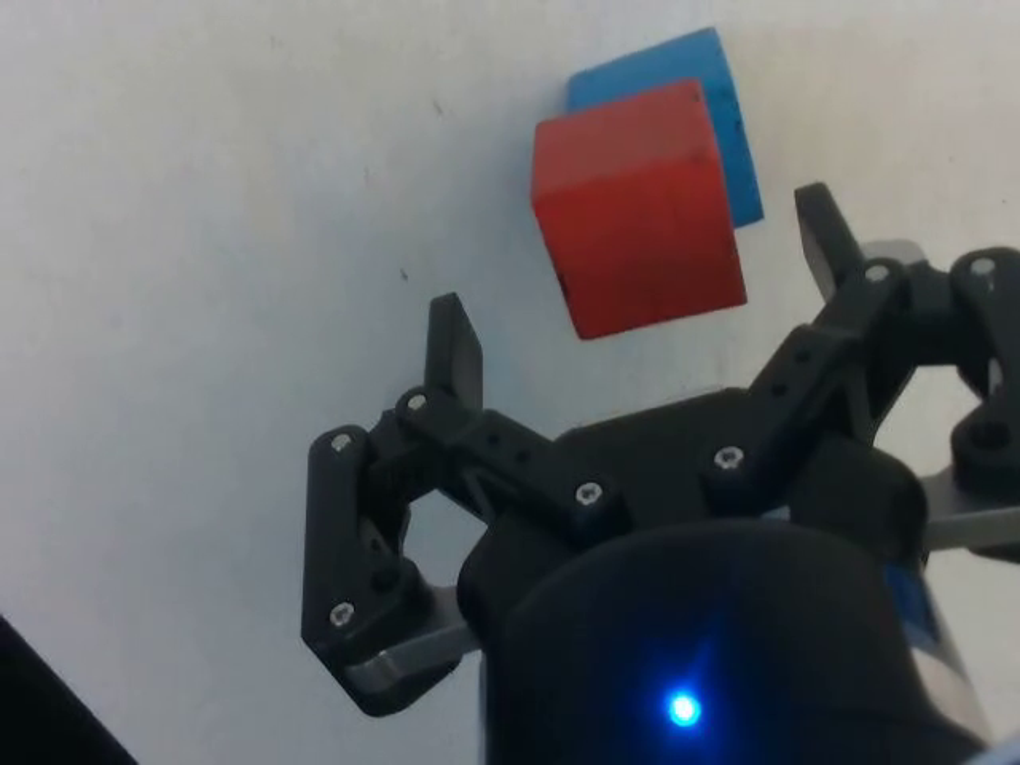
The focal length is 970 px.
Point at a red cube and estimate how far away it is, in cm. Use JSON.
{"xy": [628, 187], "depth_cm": 24.6}
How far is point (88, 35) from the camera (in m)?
0.334
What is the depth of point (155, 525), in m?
0.480
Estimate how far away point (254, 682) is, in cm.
55.5
